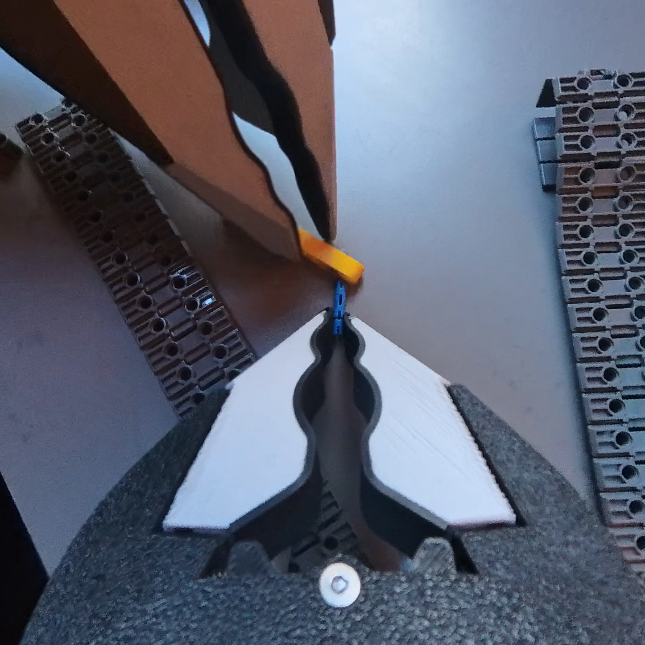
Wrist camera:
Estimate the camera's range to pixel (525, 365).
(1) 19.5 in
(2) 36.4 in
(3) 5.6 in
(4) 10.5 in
(3) 5.6 in
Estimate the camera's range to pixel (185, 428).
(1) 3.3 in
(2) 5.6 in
(1) 3.3 in
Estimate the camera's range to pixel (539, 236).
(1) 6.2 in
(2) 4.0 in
(1) 6.2 in
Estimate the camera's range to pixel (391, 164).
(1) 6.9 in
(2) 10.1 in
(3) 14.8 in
(1) 6.9 in
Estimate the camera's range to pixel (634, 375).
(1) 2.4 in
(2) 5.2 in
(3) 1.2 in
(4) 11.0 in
(2) 5.2 in
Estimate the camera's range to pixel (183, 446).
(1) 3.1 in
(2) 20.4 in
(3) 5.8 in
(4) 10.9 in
(1) 3.1 in
